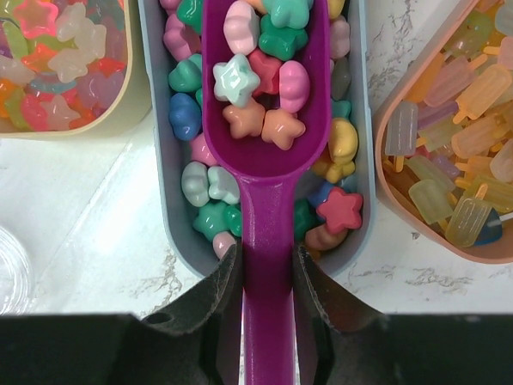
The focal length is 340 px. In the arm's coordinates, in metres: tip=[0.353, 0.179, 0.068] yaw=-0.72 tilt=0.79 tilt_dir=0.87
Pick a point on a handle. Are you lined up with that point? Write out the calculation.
Handle: at (266, 202)
Going straight down, the gripper lands at: (269, 253)
Gap right in the image: about 0.000 m
Gap up in the image: about 0.024 m
Image right, in the arm's axes = (cos(yaw), sin(yaw)) = (cos(-0.72), sin(-0.72)) = (0.752, -0.659)
Image up, in the arm's axes = (-sin(yaw), cos(yaw)) = (0.659, 0.752)
Move = gap right * image right + gap up * image up = 0.000 * (0.752, -0.659) + 0.024 * (0.659, 0.752) = (0.016, 0.018) m
Goal = tip + move = (0.353, 0.179) + (0.016, 0.018) = (0.369, 0.197) m
Distance to move = sqrt(0.016^2 + 0.018^2) = 0.024 m
Lined up (within 0.02 m)? 0.024 >= 0.02, so no
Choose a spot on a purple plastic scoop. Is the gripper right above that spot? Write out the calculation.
Purple plastic scoop: at (266, 171)
Going straight down, the gripper lands at: (269, 253)
Gap right in the image: about 0.000 m
Gap up in the image: about 0.036 m
Image right, in the arm's axes = (cos(yaw), sin(yaw)) = (cos(-0.72), sin(-0.72)) = (0.752, -0.659)
Image up, in the arm's axes = (-sin(yaw), cos(yaw)) = (0.659, 0.752)
Move = gap right * image right + gap up * image up = 0.000 * (0.752, -0.659) + 0.036 * (0.659, 0.752) = (0.024, 0.027) m
Goal = tip + move = (0.353, 0.179) + (0.024, 0.027) = (0.377, 0.206) m
Distance to move = sqrt(0.024^2 + 0.027^2) = 0.036 m
Lined up (within 0.02 m)? 0.036 >= 0.02, so no
